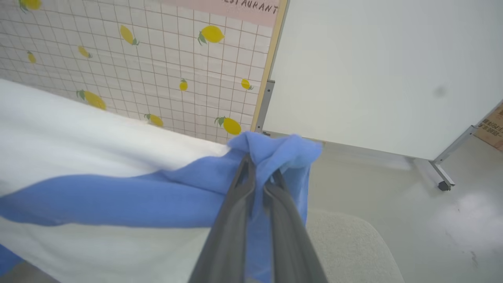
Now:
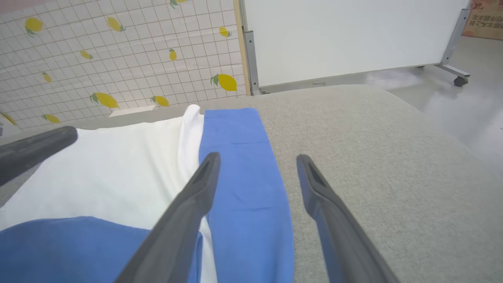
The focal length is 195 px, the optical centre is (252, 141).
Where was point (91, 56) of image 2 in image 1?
[90, 56]
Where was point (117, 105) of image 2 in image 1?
[105, 108]
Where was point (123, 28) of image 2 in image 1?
[136, 42]
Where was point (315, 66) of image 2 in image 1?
[321, 130]
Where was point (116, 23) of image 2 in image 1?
[130, 35]
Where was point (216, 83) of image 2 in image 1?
[220, 124]
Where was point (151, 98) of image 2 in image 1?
[146, 115]
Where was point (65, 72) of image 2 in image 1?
[54, 60]
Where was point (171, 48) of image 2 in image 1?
[184, 79]
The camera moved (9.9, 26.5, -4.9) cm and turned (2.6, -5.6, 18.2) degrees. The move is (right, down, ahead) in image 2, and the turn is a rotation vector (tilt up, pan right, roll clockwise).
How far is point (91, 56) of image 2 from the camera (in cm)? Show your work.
Match in image 1: (90, 56)
Lens distortion: too large to triangulate
Depth ≈ 78.5 cm
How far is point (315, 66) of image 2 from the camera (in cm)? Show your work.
Match in image 1: (321, 130)
Lens distortion: small
Corrected for the turn = (321, 130) rotated by (-2.6, 5.6, -18.2) degrees = (337, 114)
Disparity in y = 114 − 66 = 48 px
Pixels from centre = 114 − 141 = -27 px
Depth = (focal length × move down − pixels from centre × move ahead) / disparity = (195 × 26.5 − (-27) × (-4.9)) / 48 = (5167.5 − 132.3) / 48 = 5035.2 / 48 = 104.9 cm
